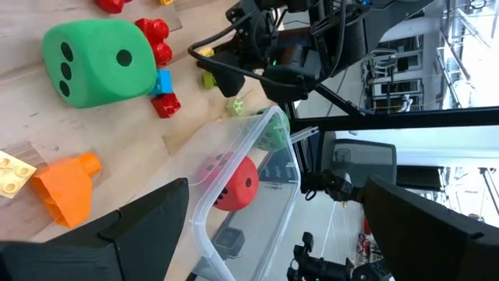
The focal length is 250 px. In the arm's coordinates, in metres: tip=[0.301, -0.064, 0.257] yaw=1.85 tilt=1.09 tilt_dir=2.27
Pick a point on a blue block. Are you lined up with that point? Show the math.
Blue block: at (164, 88)
Where the gripper would land if it went straight down: (33, 166)
Error right in the image ≈ 0.144 m
Error up in the image ≈ 0.102 m
Image right, in the arm's axes = (cos(yaw), sin(yaw)) = (cos(1.85), sin(1.85)) = (-0.276, 0.961)
Image up, in the arm's axes = (-sin(yaw), cos(yaw)) = (-0.961, -0.276)
Move = error right × image right + error up × image up = 0.144 × (-0.276, 0.961) + 0.102 × (-0.961, -0.276) = (-0.138, 0.110) m
New position = tip + move = (0.301, -0.064) + (-0.138, 0.110) = (0.163, 0.046) m
Length of the move = √((-0.138)² + 0.110²) = 0.176 m
Lined up (within 0.02 m)? 0.176 ≥ 0.02, so no
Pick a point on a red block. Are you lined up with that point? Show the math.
Red block: at (167, 105)
Where the gripper would land if it went straight down: (33, 166)
Error right in the image ≈ 0.161 m
Error up in the image ≈ 0.081 m
Image right, in the arm's axes = (cos(yaw), sin(yaw)) = (cos(1.85), sin(1.85)) = (-0.276, 0.961)
Image up, in the arm's axes = (-sin(yaw), cos(yaw)) = (-0.961, -0.276)
Move = error right × image right + error up × image up = 0.161 × (-0.276, 0.961) + 0.081 × (-0.961, -0.276) = (-0.122, 0.132) m
New position = tip + move = (0.301, -0.064) + (-0.122, 0.132) = (0.179, 0.068) m
Length of the move = √((-0.122)² + 0.132²) = 0.180 m
Lined up (within 0.02 m)? 0.180 ≥ 0.02, so no
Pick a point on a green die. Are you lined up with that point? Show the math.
Green die: at (97, 51)
Where the gripper would land if it went straight down: (33, 166)
Error right in the image ≈ 0.027 m
Error up in the image ≈ 0.107 m
Image right, in the arm's axes = (cos(yaw), sin(yaw)) = (cos(1.85), sin(1.85)) = (-0.276, 0.961)
Image up, in the arm's axes = (-sin(yaw), cos(yaw)) = (-0.961, -0.276)
Move = error right × image right + error up × image up = 0.027 × (-0.276, 0.961) + 0.107 × (-0.961, -0.276) = (-0.110, -0.004) m
New position = tip + move = (0.301, -0.064) + (-0.110, -0.004) = (0.191, -0.068) m
Length of the move = √((-0.110)² + (-0.004)²) = 0.110 m
Lined up (within 0.02 m)? 0.110 ≥ 0.02, so no
